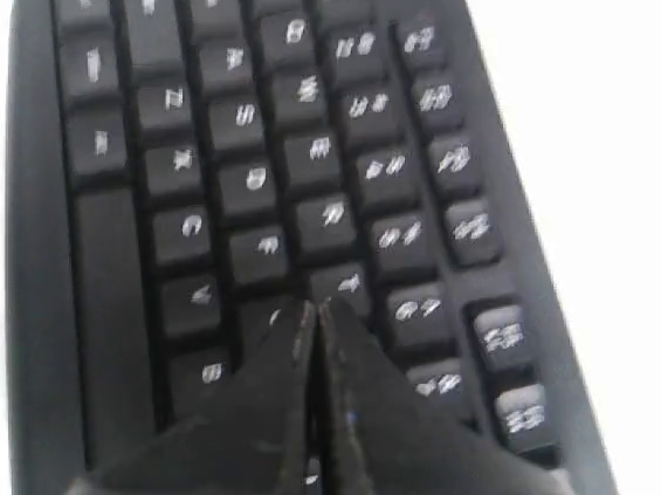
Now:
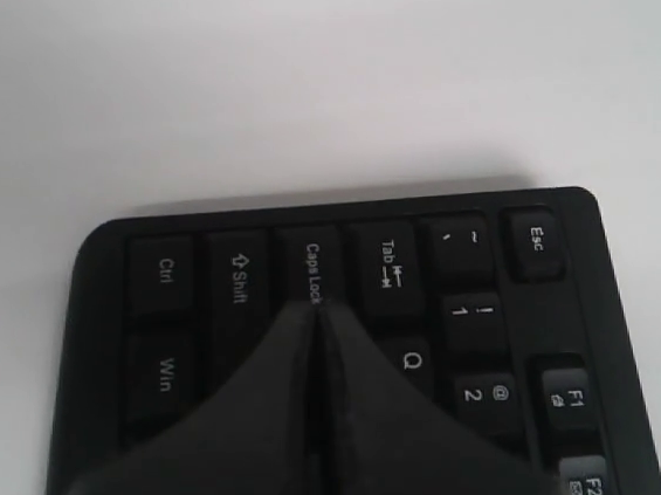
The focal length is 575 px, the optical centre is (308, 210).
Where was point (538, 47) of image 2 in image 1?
out of view
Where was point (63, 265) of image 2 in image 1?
[5, 34]
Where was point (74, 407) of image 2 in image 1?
[23, 109]
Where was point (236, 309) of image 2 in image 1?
[148, 20]
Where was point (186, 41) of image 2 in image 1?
out of view
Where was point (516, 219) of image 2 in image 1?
out of view
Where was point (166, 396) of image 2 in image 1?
[97, 86]
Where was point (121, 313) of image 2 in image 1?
[54, 38]
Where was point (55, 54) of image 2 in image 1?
out of view
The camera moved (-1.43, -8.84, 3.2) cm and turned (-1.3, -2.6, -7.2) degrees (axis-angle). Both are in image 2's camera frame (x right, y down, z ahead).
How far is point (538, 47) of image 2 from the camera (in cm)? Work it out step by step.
Match in image 1: out of view, so can't triangulate
Depth by eye ≈ 18.5 cm
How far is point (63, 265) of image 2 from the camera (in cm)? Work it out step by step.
Match in image 1: (5, 34)
Lens distortion: small
Corrected for the turn = (5, 34) rotated by (1.3, 2.6, 7.2) degrees = (60, -11)
Disparity in y = -11 − 265 = -276 px
Pixels from centre = -11 − 210 = -221 px
Depth = (focal length × move down − pixels from centre × move ahead) ÷ disparity = (575 × (-8.84) − (-221) × 3.2) ÷ (-276) = (-5083 − (-707.2)) ÷ (-276) = -4375.8 ÷ (-276) = 15.9 cm
